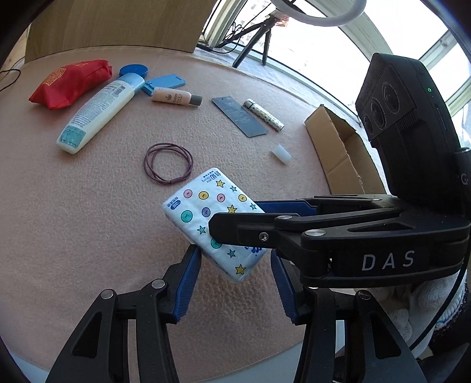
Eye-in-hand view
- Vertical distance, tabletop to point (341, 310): 11 cm
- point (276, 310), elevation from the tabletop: 0 cm
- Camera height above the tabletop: 16 cm
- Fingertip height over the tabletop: 4 cm
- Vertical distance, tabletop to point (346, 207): 10 cm
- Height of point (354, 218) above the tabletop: 12 cm
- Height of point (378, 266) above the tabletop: 14 cm
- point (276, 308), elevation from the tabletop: 0 cm
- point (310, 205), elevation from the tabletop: 7 cm
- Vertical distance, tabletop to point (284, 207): 6 cm
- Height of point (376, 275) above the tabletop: 14 cm
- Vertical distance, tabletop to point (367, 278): 13 cm
